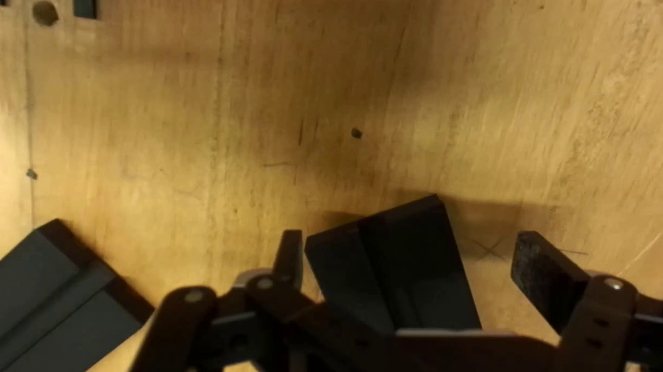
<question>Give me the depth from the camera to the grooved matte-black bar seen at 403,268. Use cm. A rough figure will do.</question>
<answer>17 centimetres</answer>
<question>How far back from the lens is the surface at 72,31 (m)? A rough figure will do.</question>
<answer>0.16 metres</answer>
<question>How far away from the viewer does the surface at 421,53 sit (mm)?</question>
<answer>162 millimetres</answer>
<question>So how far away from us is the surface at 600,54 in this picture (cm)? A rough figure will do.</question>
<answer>16 centimetres</answer>
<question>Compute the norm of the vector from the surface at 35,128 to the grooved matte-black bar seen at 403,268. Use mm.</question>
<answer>171 millimetres</answer>
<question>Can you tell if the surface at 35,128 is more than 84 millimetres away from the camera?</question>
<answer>yes</answer>
